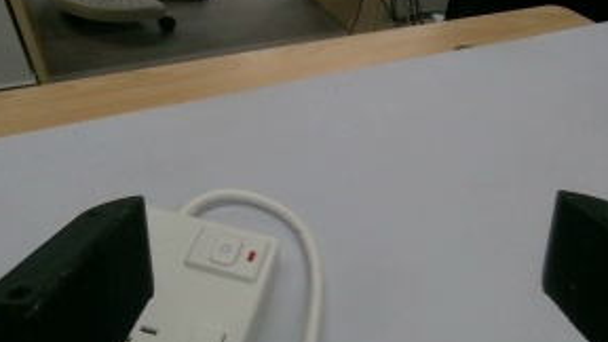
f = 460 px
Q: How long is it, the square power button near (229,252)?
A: 1.5 in
